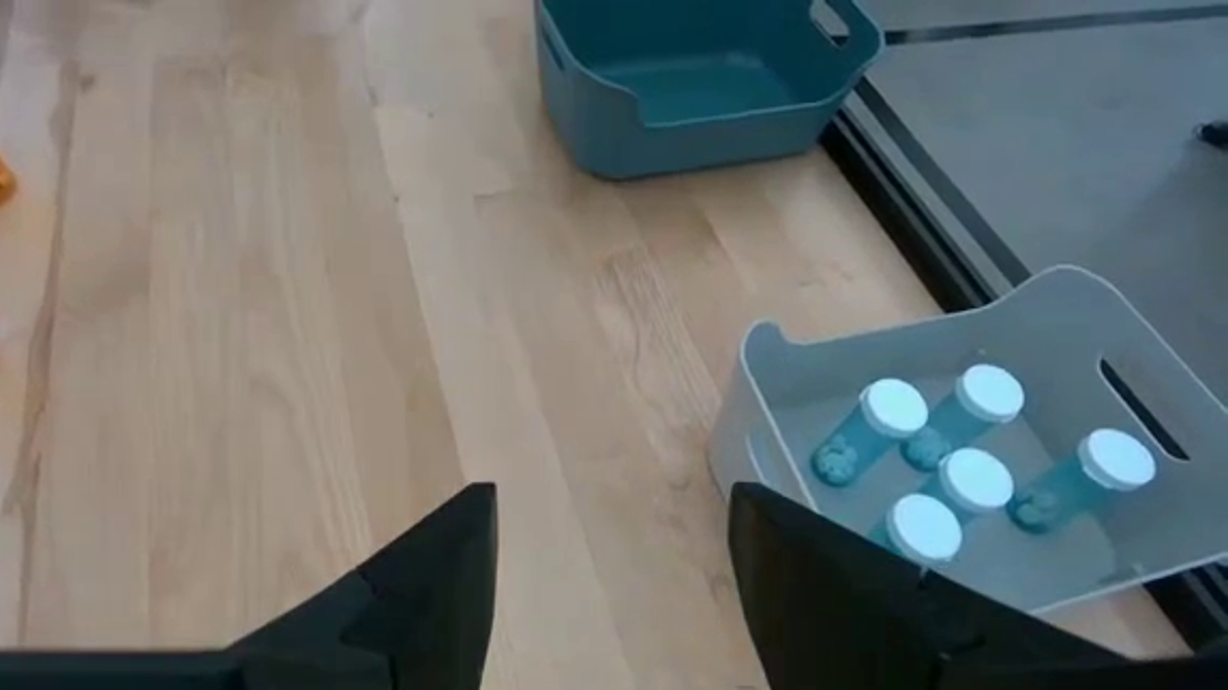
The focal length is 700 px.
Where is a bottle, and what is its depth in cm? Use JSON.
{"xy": [982, 403], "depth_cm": 29.9}
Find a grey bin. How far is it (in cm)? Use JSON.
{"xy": [1064, 328], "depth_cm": 33.8}
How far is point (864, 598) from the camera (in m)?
0.07
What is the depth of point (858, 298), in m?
0.41
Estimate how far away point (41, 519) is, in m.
0.30
